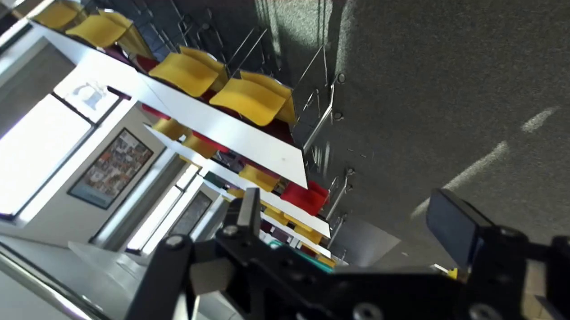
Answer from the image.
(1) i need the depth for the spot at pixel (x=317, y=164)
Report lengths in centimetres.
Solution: Approx. 416.7 centimetres.
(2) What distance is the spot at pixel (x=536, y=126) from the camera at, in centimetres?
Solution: Approx. 179.2 centimetres.
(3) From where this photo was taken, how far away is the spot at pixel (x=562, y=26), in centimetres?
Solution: Approx. 130.4 centimetres.
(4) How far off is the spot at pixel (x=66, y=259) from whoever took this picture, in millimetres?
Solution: Approx. 4487 millimetres.
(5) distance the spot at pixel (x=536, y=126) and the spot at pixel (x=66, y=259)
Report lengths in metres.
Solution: Approx. 5.634 metres.
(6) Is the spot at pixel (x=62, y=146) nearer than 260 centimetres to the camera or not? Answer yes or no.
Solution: No.
